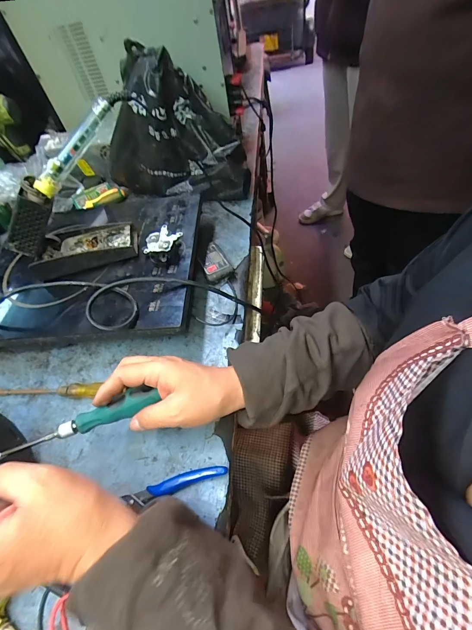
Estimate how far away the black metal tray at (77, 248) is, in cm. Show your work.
Edges: (29, 266), (137, 236)
Actual size: about 18.0 cm
Apparent size = sqrt((137 - 29)^2 + (266 - 236)^2) = 112 px
Focal length: about 320 px
Depth = focal length * actual size / apparent size = 320 * 18.0 / 112 = 51.4 cm
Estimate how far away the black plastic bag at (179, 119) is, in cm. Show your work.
Edges: (162, 46), (162, 196)
Actual size: about 29.2 cm
Apparent size = 196 - 46 = 150 px
Depth = focal length * actual size / apparent size = 320 * 29.2 / 150 = 62.3 cm
